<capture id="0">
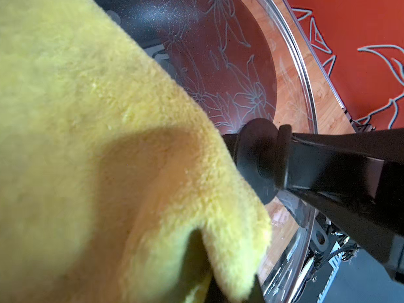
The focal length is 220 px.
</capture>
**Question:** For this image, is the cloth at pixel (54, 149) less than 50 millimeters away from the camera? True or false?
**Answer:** false

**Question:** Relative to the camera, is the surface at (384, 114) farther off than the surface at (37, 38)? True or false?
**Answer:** true

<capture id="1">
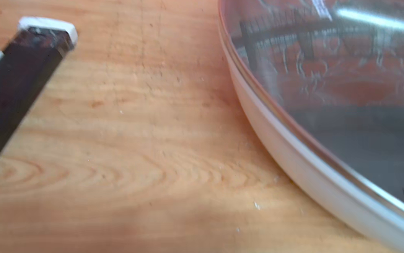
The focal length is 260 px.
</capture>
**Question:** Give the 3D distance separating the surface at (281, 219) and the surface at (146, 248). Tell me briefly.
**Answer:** Just about 92 millimeters.

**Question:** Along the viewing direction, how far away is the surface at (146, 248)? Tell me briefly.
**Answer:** About 160 millimeters.

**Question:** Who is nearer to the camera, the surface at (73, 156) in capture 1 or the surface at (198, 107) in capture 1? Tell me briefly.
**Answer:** The surface at (73, 156) in capture 1, it seems.

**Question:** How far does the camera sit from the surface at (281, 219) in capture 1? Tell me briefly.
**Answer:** Roughly 179 millimeters.

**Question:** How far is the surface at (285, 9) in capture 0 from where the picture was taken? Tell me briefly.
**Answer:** Around 515 millimeters.

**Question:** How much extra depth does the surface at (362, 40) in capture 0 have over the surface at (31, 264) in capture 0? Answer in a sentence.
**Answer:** The gap is 401 millimeters.

